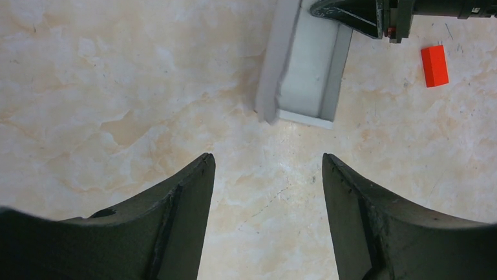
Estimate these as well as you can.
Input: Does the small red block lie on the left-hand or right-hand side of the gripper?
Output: right
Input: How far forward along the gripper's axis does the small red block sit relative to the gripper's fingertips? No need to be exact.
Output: about 211 mm
